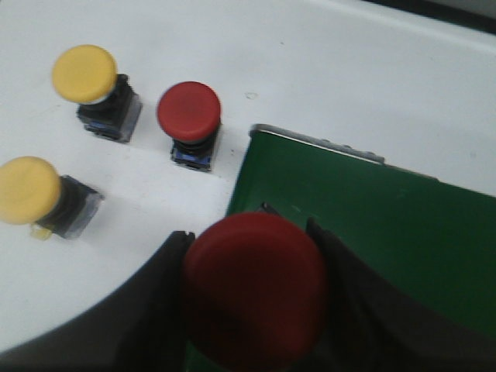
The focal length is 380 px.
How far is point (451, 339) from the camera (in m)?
0.07
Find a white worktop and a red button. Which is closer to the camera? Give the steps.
White worktop: pixel (325, 70), depth ≈ 31.7 cm
Red button: pixel (255, 287), depth ≈ 9.5 cm
Comparison: 9.5 < 31.7
Closer to the camera: red button
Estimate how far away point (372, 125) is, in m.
0.30
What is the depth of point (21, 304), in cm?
26.2
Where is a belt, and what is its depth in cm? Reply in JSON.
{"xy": [372, 233], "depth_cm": 21.2}
